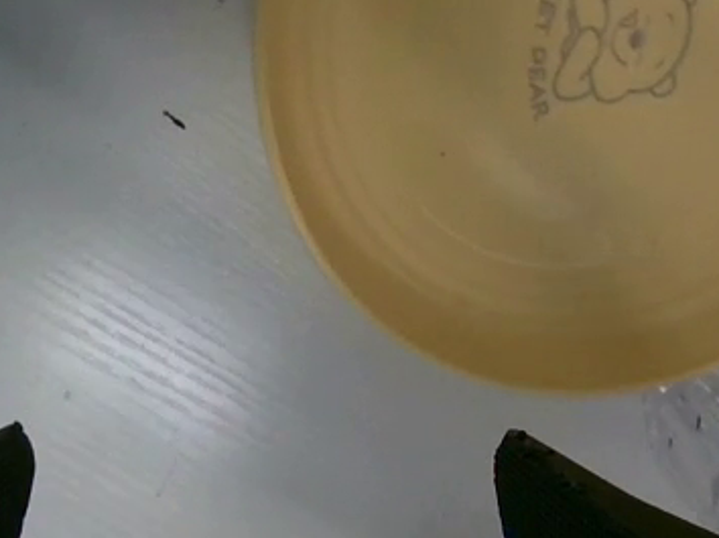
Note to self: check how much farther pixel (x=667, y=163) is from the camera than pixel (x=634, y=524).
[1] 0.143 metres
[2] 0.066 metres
1
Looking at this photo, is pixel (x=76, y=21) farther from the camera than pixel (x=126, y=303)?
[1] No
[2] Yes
1
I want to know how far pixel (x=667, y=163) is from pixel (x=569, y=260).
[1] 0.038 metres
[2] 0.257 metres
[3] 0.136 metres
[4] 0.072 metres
1
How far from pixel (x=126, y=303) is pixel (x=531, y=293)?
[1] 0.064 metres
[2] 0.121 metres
2
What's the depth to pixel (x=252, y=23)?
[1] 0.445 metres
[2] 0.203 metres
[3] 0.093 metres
2
